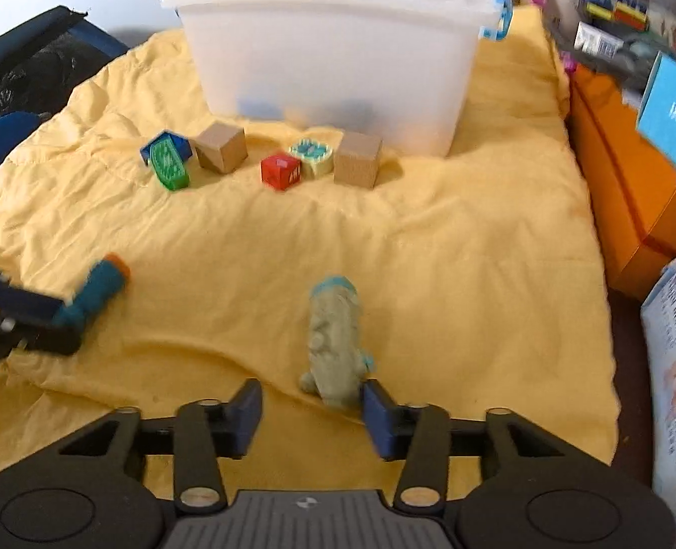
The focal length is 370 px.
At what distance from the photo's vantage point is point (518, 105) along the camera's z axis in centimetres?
33.1

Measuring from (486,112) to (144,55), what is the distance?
447 millimetres

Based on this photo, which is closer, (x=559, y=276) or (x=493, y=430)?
(x=493, y=430)

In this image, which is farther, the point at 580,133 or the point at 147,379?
the point at 580,133

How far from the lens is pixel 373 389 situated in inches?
4.67

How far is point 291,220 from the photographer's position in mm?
238

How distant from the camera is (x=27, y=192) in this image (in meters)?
0.265

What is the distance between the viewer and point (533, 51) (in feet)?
1.119

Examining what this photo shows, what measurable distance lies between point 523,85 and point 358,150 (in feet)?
0.803

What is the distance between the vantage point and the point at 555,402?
157 millimetres

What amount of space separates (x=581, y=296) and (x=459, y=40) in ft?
0.577

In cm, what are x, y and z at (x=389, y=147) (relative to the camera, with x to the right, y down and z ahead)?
(4.2, -10.2, 28.9)

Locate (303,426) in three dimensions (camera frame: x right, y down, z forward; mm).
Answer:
(-15, 66, 155)

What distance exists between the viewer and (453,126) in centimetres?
26.6

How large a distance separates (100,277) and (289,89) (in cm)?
20.7

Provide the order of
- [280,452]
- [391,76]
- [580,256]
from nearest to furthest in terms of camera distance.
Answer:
[280,452], [580,256], [391,76]

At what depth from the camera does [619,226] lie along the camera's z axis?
0.731 feet

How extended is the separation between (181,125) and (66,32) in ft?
1.938

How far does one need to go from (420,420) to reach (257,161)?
246 mm

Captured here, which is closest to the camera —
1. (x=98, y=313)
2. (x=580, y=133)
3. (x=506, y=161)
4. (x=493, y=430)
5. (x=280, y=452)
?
(x=493, y=430)

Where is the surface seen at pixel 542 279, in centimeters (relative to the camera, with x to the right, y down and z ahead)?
(12.5, 0.1, 20.5)

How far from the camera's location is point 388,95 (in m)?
0.255

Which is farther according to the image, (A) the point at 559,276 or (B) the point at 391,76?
(B) the point at 391,76
